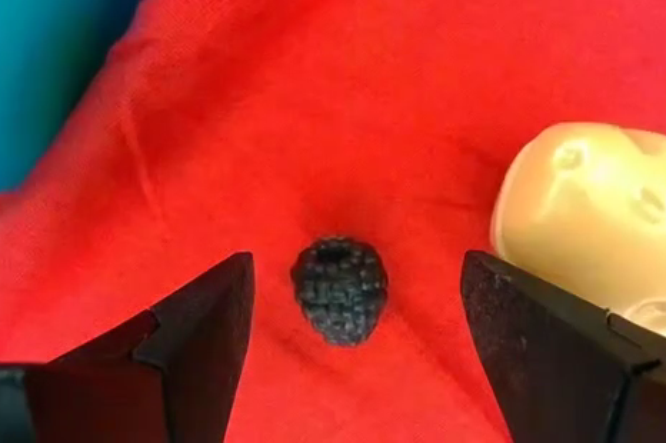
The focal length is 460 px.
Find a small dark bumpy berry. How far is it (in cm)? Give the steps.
Pixel: (338, 270)
Endpoints: (339, 237), (339, 345)
Span in pixels = 345 - 237 = 108 px
True span ≈ 2.8 cm
Depth = focal length · true span / span in pixels = 460 · 2.8 / 108 = 11.9 cm
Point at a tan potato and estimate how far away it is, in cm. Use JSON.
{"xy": [620, 220], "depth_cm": 9.0}
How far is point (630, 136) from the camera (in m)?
0.096
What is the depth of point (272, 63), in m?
0.129
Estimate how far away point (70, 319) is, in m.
0.133
